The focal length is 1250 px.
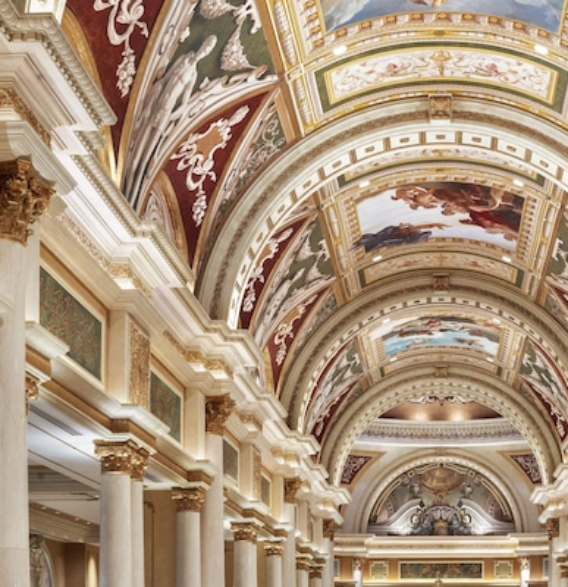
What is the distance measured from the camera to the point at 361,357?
33787 mm

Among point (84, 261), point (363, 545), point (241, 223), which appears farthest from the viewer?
point (363, 545)

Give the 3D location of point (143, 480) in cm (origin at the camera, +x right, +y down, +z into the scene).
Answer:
(-166, 223, 1503)

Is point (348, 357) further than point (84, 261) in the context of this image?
Yes

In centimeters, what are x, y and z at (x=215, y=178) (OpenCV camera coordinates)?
(-92, -157, 1755)

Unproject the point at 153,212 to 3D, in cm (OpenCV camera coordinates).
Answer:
(-156, -98, 1560)

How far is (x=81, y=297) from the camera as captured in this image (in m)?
12.7

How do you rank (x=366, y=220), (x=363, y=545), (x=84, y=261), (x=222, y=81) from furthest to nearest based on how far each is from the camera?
(x=363, y=545) → (x=366, y=220) → (x=222, y=81) → (x=84, y=261)

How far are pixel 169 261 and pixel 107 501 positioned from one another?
2.72 m

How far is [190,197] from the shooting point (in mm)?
17095

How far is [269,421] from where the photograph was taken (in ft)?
77.9

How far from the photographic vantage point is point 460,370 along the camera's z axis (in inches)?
1435

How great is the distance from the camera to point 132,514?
1390cm

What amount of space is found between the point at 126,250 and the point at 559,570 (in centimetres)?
2325

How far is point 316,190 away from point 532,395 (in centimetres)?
1653

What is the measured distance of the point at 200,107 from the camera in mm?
15609

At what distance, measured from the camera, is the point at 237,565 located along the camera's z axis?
20874 millimetres

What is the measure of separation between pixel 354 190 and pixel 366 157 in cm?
165

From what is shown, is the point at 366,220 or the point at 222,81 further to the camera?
the point at 366,220

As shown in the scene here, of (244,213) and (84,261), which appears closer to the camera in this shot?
(84,261)

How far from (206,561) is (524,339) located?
53.0ft

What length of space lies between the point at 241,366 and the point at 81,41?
7.61 m

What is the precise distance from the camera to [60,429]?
43.8 feet
